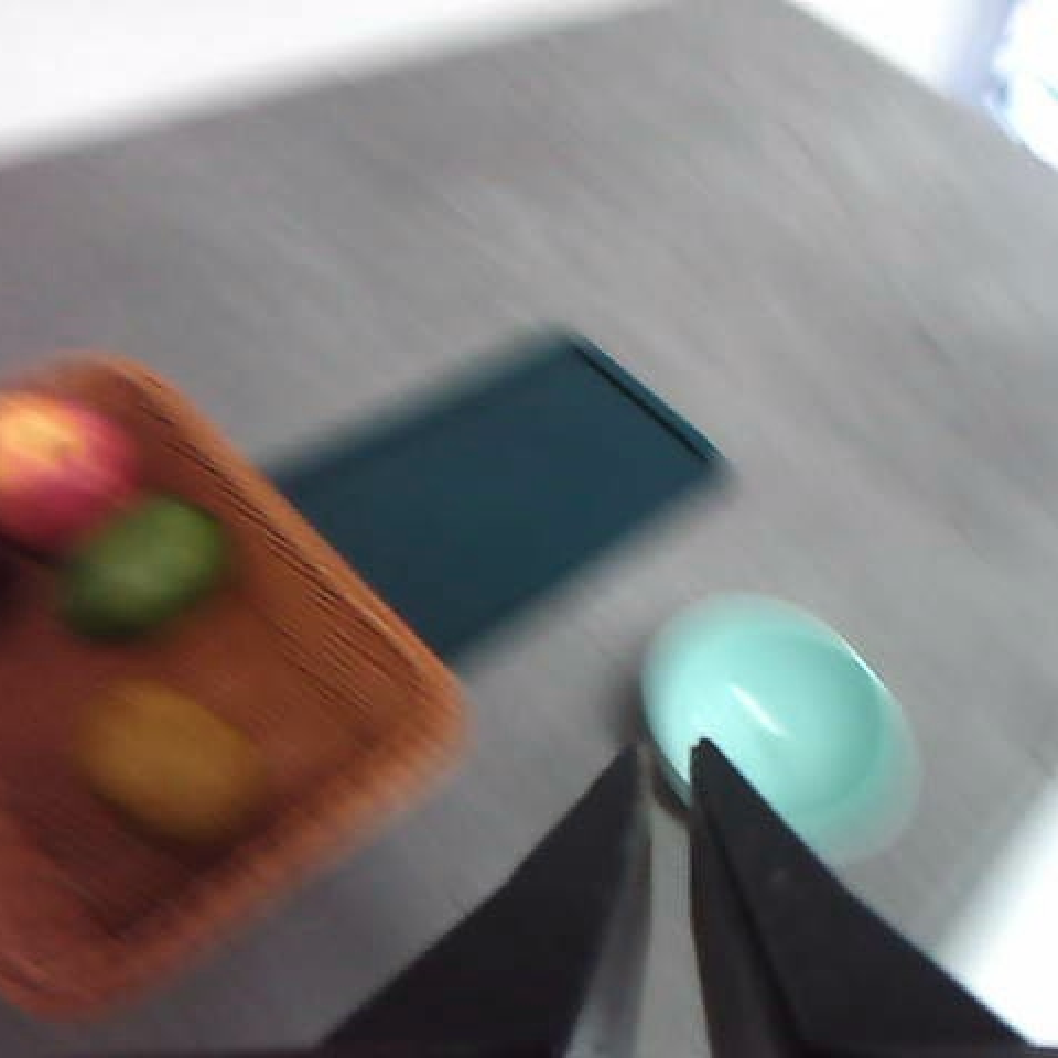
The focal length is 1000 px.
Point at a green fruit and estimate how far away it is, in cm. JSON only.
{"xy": [157, 556], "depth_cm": 46.4}
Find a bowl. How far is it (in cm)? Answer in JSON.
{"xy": [750, 673], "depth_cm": 53.2}
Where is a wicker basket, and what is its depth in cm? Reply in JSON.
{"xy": [78, 913], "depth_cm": 40.7}
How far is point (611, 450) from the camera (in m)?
0.65
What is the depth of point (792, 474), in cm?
66.6
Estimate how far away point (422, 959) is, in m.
0.08
